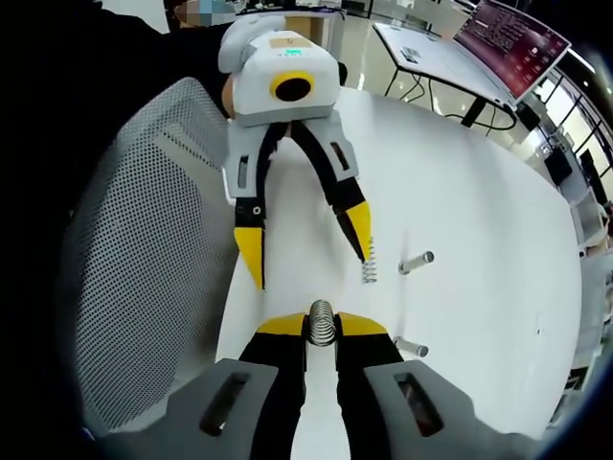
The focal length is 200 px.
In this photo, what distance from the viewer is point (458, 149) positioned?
1.051 feet

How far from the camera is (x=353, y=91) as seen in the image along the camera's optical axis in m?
0.368

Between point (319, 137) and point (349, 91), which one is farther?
point (349, 91)

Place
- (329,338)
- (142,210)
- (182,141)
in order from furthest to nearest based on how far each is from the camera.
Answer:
(182,141), (142,210), (329,338)

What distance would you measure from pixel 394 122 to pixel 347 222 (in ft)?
0.963

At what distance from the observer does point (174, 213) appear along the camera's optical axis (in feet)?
0.557

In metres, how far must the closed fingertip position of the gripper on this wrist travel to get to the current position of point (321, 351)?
0.092

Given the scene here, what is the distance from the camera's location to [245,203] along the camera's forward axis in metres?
0.138

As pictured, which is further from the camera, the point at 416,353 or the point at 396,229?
the point at 396,229

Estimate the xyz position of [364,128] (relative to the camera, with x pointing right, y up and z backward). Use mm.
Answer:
(87, 171, -315)

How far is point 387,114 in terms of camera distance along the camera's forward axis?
0.339 meters

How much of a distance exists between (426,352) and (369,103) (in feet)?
1.386

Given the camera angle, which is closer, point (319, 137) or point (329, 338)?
point (329, 338)

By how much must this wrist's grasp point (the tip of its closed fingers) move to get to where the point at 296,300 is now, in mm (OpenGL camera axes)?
(-23, -16, -82)

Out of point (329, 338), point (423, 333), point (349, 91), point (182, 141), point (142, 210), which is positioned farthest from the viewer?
point (349, 91)

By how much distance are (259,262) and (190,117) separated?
0.528 feet

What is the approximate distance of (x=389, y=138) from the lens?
31.0cm

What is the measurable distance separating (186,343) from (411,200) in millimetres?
348

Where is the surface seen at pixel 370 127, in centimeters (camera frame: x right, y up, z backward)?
(9.8, 17.5, -31.7)

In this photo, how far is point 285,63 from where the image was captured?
3.24 inches

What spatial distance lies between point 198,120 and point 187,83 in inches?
1.75

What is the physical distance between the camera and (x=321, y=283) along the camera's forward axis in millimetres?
216

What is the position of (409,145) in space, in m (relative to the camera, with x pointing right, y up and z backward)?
(0.166, 0.144, -0.307)

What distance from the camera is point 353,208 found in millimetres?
154

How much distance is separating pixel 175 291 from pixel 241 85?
0.666 feet

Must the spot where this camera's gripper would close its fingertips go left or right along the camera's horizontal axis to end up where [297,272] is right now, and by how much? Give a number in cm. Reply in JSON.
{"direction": "left", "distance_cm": 2.3}

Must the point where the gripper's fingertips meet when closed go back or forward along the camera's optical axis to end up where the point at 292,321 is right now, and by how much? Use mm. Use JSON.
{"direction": "back", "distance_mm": 26}
